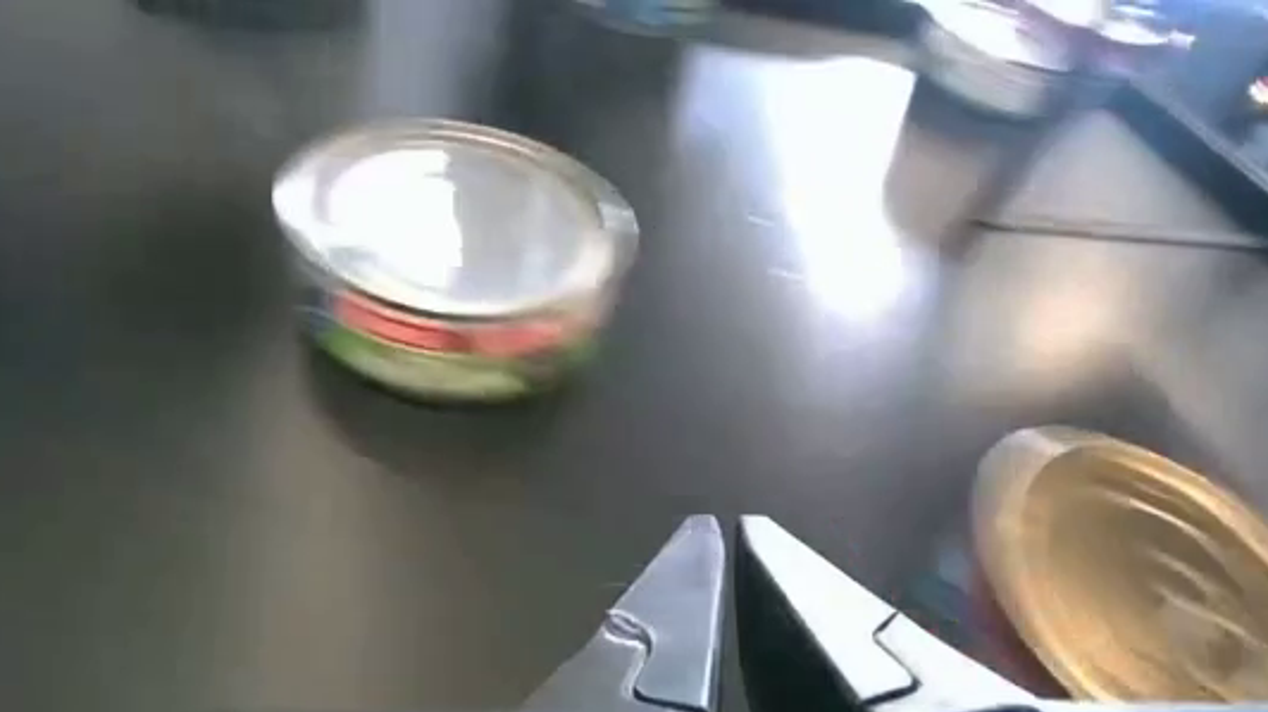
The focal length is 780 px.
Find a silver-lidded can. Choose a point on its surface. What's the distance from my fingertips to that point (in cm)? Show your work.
Where the fingertips would meet: pixel (748, 562), depth ≈ 10.9 cm
Silver-lidded can: pixel (463, 236), depth ≈ 20.0 cm
Ahead = object depth - fingertip depth = 20.0 - 10.9 = 9.1 cm
Right of the fingertips ≈ -6.5 cm
Down from the fingertips ≈ -6.8 cm
Distance = √(ahead² + right² + down²) = √(9.1² + (-6.5)² + (-6.8)²) = 13.1 cm
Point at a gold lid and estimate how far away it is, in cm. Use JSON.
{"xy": [1166, 603], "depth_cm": 15.8}
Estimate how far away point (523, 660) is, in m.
0.160
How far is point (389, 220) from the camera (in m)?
0.197
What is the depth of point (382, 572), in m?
0.166
